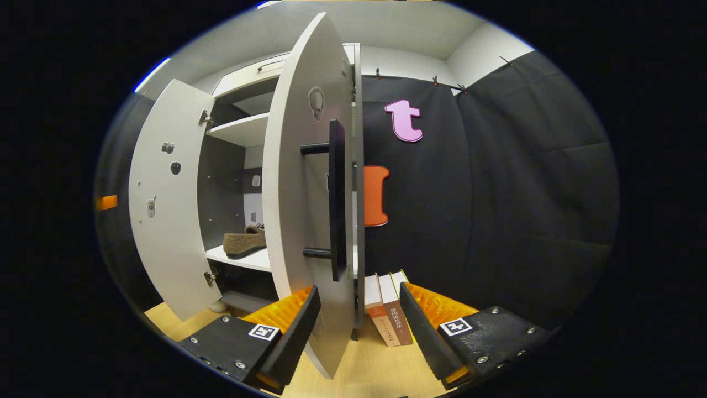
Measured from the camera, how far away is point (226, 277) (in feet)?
1.74

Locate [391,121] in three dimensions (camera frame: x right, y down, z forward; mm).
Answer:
(207, -502, 851)

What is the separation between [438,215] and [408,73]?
3.512ft

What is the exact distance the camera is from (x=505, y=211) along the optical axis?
69.1 cm

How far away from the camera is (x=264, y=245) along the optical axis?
1.907 feet

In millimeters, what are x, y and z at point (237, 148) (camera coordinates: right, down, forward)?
(-517, -276, 624)

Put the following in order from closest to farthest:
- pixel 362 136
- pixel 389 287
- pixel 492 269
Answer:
pixel 362 136, pixel 389 287, pixel 492 269

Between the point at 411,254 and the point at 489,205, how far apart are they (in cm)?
54.6

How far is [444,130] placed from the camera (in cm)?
84.0

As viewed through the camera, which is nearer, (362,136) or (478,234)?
(362,136)

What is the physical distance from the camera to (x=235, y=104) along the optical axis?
0.50 meters

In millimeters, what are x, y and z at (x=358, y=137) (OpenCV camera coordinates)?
(11, -162, 359)

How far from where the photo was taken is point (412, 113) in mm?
843

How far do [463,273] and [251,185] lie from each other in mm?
1283

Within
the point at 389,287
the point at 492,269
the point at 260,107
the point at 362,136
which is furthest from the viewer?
the point at 492,269

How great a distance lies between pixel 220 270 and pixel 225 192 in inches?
14.17

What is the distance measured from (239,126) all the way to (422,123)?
89.8 centimetres

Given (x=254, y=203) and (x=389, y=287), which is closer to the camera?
(x=389, y=287)

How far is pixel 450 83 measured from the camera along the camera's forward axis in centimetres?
82.8

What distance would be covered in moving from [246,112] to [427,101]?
1002 mm

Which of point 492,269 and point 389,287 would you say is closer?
point 389,287

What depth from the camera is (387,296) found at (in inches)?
15.58

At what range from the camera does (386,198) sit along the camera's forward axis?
879 mm
